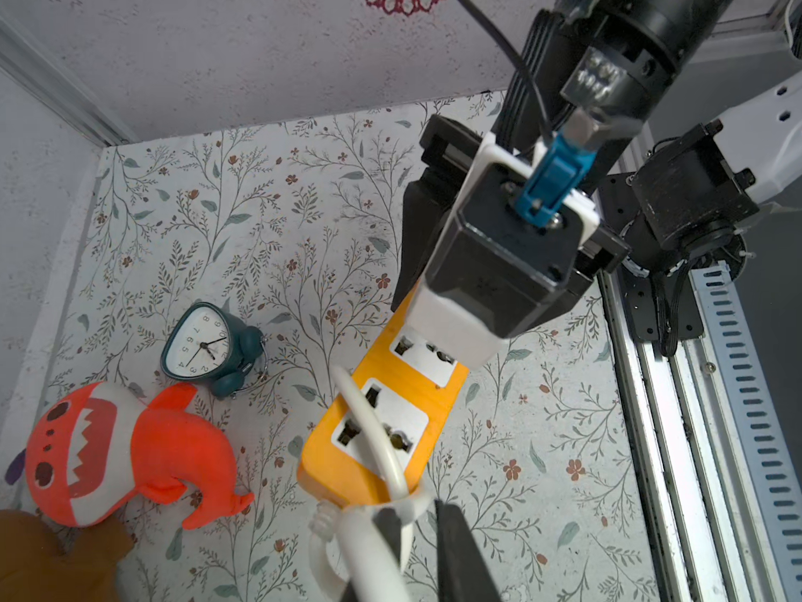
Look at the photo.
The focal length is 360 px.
If I wanted my jaws lined up with the orange shark toy at pixel <110, 449>, how far would I slide sideways? [m] left by 0.299
How far would my fingertips travel in a straight line to get to the white dial at pixel <200, 348>? [m] 0.400
How far forward along the gripper's axis does the orange shark toy at pixel <110, 449> sit relative to the gripper's fingertips? [m] 0.190
